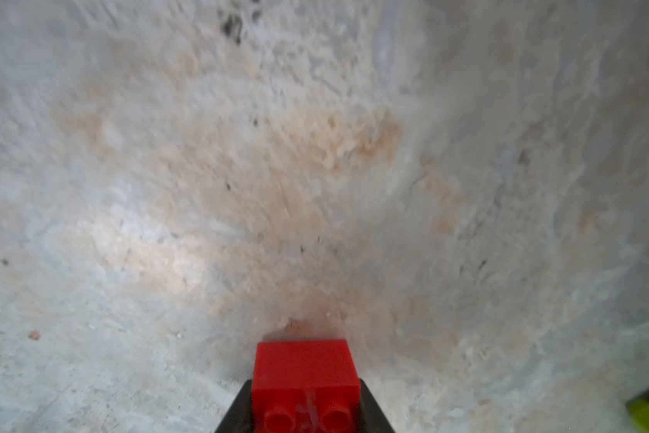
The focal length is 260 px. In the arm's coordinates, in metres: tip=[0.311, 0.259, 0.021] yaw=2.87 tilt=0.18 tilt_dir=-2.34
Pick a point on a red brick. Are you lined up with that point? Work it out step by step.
Red brick: at (304, 394)
Where the gripper would land: (302, 390)
Error right in the picture ≈ -0.001 m
Error up in the picture ≈ 0.014 m
Picture right, in the arm's axes = (cos(yaw), sin(yaw)) = (cos(2.87), sin(2.87)) = (-0.963, 0.268)
Picture up, in the arm's axes = (-sin(yaw), cos(yaw)) = (-0.268, -0.963)
Move = error right × picture right + error up × picture up = -0.001 × (-0.963, 0.268) + 0.014 × (-0.268, -0.963) = (-0.003, -0.014) m
Target = tip + move = (0.311, 0.259) + (-0.003, -0.014) = (0.308, 0.245) m
Distance to move = √((-0.003)² + (-0.014)²) = 0.014 m
Lined up (within 0.02 m)? 0.014 < 0.02, so yes
